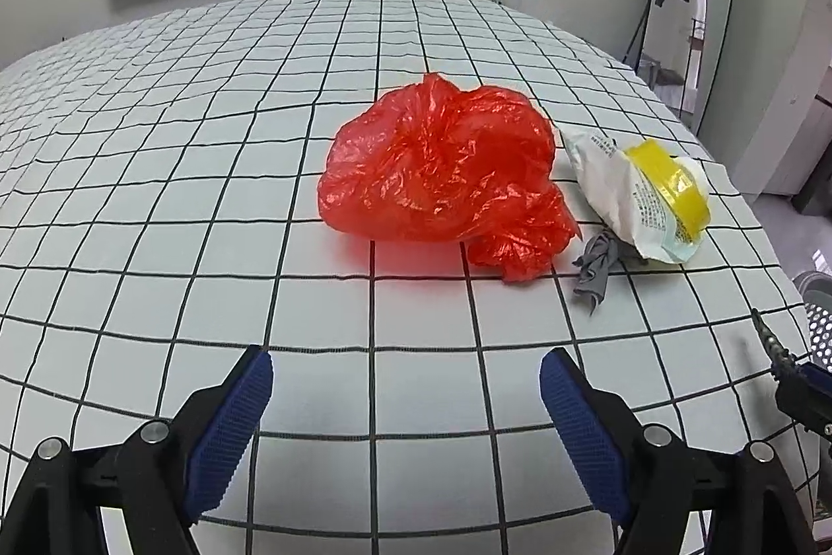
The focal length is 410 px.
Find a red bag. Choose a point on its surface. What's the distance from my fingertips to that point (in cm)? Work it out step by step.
Where the fingertips would meet: pixel (406, 349), depth ~ 13.1 cm
Red bag: pixel (446, 171), depth ~ 15.7 cm
Forward = object depth - fingertip depth = 15.7 - 13.1 = 2.6 cm
Right of the fingertips ~ 1.6 cm
Down from the fingertips ~ -6.3 cm
Total distance = sqrt(forward**2 + right**2 + down**2) = sqrt(2.6**2 + 1.6**2 + (-6.3)**2) = 7.0 cm
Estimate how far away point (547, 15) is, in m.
1.255
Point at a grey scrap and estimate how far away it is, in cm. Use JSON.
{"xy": [594, 260], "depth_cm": 18.9}
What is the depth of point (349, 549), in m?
0.112
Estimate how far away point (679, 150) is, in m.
0.300
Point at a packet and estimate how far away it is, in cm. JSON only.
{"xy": [632, 192], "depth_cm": 18.2}
